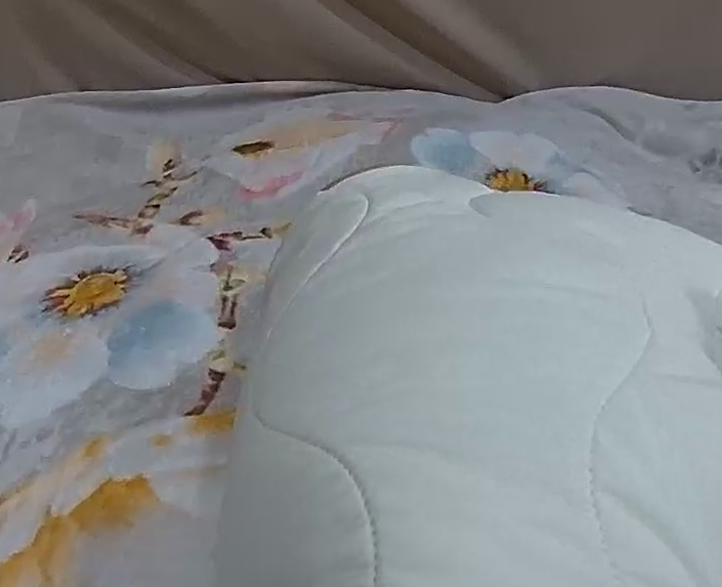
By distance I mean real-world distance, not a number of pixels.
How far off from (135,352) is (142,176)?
0.244 meters

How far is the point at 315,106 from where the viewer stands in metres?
0.589

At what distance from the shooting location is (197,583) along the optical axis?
0.193 metres

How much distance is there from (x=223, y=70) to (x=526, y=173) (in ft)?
1.062

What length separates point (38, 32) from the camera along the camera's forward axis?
1.760 ft

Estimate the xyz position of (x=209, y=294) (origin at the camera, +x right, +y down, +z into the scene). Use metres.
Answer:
(-0.089, -0.002, 0.366)

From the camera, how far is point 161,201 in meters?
0.460

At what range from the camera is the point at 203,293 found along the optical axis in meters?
0.368

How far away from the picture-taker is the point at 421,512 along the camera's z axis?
116mm

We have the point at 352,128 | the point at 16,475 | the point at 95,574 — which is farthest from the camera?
the point at 352,128

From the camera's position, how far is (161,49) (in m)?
0.575

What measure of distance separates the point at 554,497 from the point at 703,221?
39.6 centimetres

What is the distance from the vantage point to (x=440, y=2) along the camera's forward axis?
573 millimetres

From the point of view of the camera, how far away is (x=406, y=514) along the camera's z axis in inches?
4.59

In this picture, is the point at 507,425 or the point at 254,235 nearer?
the point at 507,425

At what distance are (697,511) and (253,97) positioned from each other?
576mm

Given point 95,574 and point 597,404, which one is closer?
point 597,404

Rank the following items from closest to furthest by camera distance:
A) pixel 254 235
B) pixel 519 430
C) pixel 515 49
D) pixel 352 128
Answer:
pixel 519 430 < pixel 254 235 < pixel 352 128 < pixel 515 49

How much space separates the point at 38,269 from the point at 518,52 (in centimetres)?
48.9

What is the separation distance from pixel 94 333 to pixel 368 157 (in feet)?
0.789

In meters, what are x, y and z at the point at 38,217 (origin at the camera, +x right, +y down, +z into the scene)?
(-0.265, -0.074, 0.469)

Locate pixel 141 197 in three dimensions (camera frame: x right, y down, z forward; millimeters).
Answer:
(-173, -81, 474)

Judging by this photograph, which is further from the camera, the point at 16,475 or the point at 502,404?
the point at 16,475
